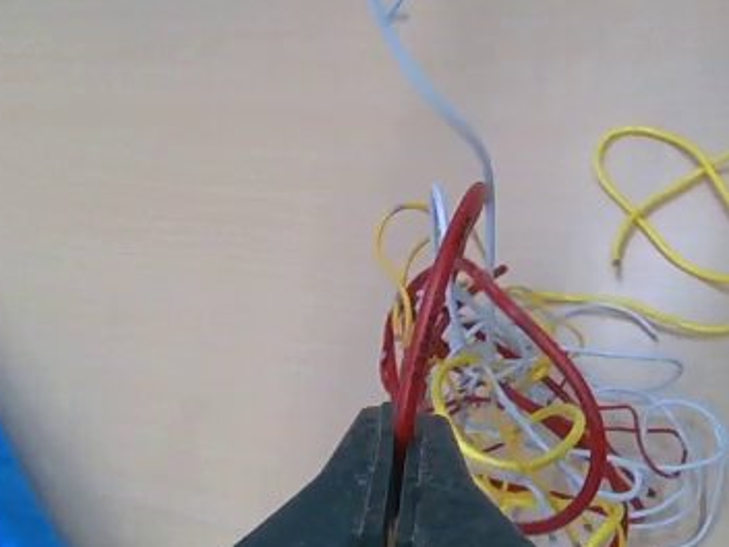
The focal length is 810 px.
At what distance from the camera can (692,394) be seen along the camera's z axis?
0.955 feet

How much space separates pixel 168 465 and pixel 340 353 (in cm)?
9.2

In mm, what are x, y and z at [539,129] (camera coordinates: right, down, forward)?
(79, -64, 364)

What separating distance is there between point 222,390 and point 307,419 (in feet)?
0.150

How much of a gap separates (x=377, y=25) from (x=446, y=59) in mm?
46

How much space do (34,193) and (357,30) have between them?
0.653 ft

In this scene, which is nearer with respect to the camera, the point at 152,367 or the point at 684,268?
the point at 684,268

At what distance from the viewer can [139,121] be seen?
45.9 cm

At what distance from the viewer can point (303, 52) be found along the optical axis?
0.436m

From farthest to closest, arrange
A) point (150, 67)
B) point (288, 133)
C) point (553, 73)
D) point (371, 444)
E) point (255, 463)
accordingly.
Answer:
point (150, 67)
point (288, 133)
point (553, 73)
point (255, 463)
point (371, 444)

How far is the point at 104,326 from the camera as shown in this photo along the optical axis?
40.9 cm

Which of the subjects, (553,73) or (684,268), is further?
(553,73)

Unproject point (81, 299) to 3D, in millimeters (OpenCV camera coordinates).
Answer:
(-141, 14, 421)

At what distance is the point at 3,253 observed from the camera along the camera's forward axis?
456mm

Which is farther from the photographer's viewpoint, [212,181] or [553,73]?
[212,181]

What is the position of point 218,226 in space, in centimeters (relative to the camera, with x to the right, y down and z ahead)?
(-7.1, -2.2, 40.8)

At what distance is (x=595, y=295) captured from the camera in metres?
0.322

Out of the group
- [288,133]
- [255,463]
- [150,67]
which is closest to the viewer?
[255,463]

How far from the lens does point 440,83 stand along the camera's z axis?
0.395 metres

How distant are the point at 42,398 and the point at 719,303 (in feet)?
1.031

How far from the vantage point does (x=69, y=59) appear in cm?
50.4

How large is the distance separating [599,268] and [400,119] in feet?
0.414

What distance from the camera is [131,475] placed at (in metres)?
0.367
